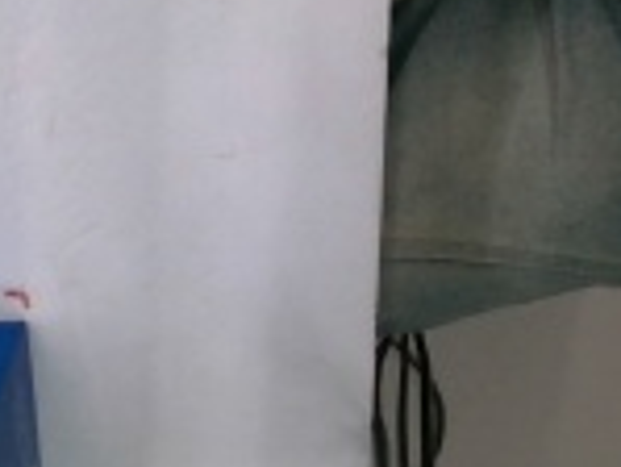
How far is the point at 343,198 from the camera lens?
36.3cm

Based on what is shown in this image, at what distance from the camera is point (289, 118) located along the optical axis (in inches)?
13.76

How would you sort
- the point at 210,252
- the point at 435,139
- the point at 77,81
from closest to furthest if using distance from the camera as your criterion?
the point at 77,81, the point at 210,252, the point at 435,139

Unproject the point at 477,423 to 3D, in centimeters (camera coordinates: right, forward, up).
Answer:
(20.6, 113.7, -23.7)

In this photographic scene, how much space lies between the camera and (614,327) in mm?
1121

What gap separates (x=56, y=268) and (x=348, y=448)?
0.489 feet

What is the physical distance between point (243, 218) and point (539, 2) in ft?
0.672

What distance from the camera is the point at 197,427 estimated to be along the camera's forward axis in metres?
0.388

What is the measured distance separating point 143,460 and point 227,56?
17.8 cm

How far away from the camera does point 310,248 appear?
14.48 inches

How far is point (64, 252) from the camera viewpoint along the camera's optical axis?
35.6 centimetres

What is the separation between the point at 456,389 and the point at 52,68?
0.869 m

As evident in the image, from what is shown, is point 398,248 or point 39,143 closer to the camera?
point 39,143

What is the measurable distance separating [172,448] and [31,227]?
0.115 m

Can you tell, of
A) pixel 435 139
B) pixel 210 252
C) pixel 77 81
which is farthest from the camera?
pixel 435 139

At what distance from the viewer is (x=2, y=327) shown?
35.6 centimetres

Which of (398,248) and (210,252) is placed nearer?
(210,252)

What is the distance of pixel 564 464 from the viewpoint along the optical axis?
3.868ft

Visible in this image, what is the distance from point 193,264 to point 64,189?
2.32 inches

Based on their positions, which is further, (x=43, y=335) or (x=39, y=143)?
(x=43, y=335)

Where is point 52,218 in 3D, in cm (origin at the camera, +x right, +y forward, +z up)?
(-10.1, 35.1, 0.6)

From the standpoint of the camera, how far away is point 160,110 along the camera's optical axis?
343mm

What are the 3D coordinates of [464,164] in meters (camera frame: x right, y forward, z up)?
(0.078, 0.463, 0.035)
